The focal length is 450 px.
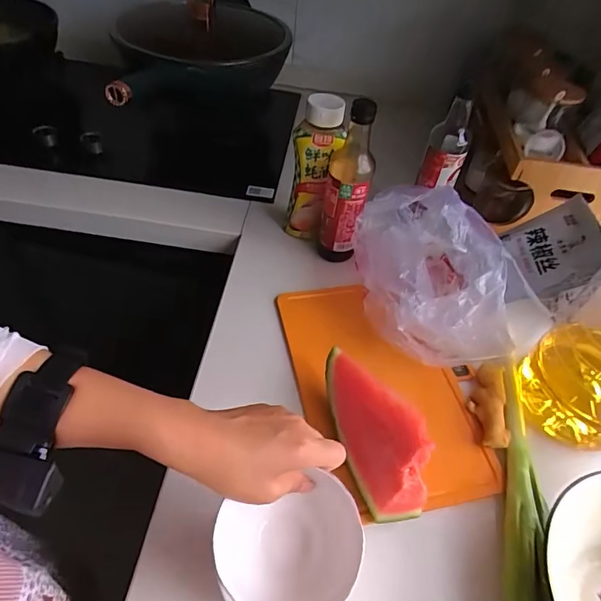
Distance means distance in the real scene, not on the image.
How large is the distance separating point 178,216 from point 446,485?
0.57 m

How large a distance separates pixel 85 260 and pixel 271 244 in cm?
34.5

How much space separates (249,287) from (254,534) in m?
0.38

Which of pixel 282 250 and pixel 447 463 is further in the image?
pixel 282 250

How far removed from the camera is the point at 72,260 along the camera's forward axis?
2.671ft

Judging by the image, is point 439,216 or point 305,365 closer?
point 439,216

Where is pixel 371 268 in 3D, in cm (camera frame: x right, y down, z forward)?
(9.9, -4.5, 64.0)

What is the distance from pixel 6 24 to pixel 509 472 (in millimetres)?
1158

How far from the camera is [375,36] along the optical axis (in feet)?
3.67

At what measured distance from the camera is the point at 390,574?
0.46 m

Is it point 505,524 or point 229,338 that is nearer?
point 505,524

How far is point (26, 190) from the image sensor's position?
0.76 metres

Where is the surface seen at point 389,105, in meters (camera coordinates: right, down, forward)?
(0.241, -0.529, 1.236)

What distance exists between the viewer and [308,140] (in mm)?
629

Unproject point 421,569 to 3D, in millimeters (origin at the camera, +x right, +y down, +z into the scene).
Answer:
(123, 274, 463)

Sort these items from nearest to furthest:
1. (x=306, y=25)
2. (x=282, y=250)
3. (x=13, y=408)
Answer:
1. (x=13, y=408)
2. (x=282, y=250)
3. (x=306, y=25)

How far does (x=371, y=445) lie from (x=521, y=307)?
1.009 ft

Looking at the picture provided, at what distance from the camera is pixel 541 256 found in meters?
0.65

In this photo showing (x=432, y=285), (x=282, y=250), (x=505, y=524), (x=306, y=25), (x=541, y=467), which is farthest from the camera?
(x=306, y=25)

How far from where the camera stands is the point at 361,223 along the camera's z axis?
2.160ft

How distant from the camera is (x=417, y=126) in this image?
4.359 ft

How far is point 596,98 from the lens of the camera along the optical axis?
2.570ft

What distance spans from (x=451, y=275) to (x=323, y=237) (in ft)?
0.65
